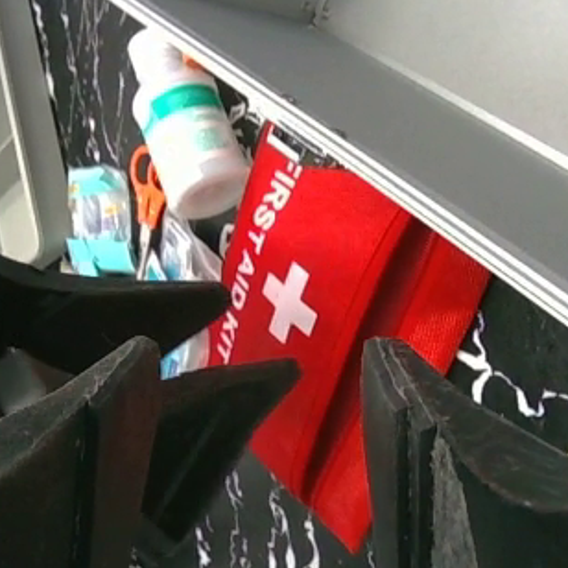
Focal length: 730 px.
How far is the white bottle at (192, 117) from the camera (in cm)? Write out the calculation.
Real span ≈ 4.2 cm
Edge pixels: (144, 136), (221, 106)
Span in pixels = √((221 − 144)² + (136 − 106)²) = 83 px
Depth = focal length × real span ÷ span in pixels = 730 × 4.2 ÷ 83 = 36.9 cm
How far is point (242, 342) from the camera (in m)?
0.35
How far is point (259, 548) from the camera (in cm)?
39.6
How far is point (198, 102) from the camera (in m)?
0.36
